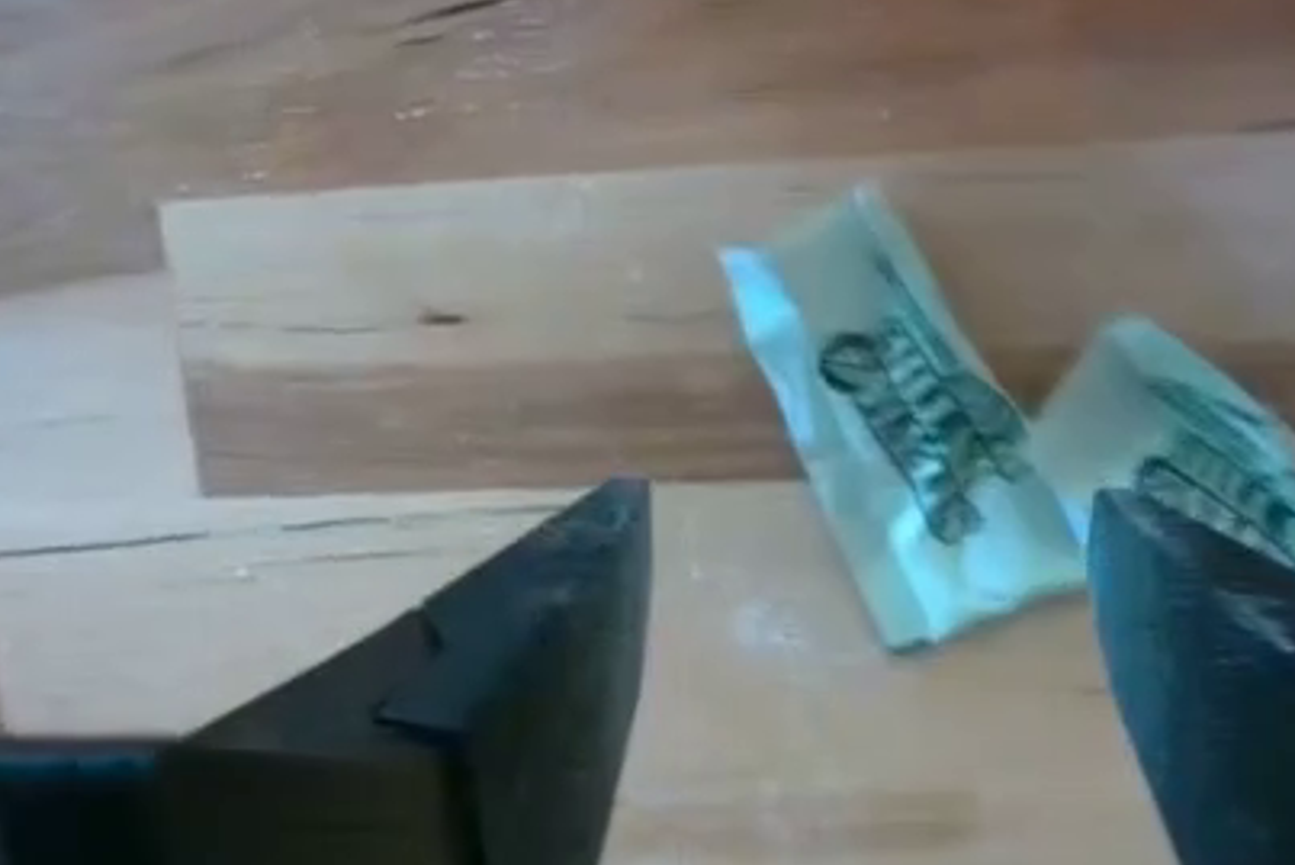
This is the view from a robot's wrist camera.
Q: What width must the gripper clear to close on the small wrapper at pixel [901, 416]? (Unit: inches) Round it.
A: 1 in
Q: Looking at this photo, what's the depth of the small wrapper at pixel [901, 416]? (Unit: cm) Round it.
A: 14 cm
